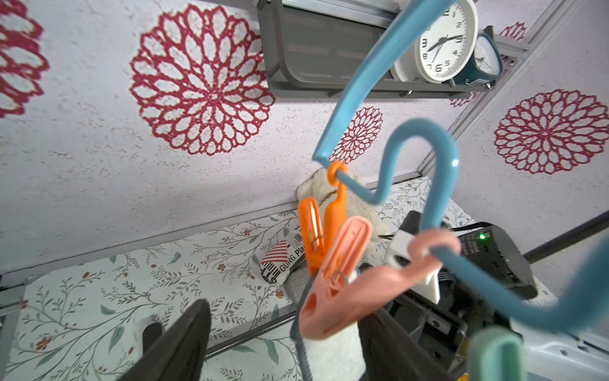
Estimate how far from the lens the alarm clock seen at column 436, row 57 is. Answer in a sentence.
Its depth is about 31.9 centimetres.

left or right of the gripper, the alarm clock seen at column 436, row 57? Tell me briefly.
From what I can see, right.

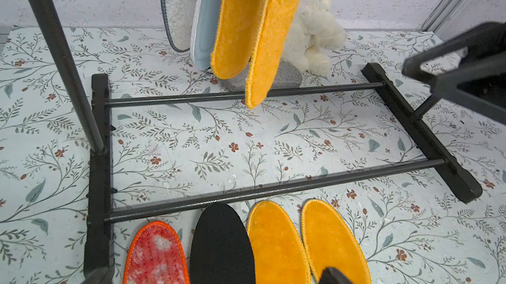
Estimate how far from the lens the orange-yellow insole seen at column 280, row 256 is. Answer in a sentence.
Its depth is about 30.9 centimetres.

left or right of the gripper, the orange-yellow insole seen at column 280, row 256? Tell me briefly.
From what I can see, right.

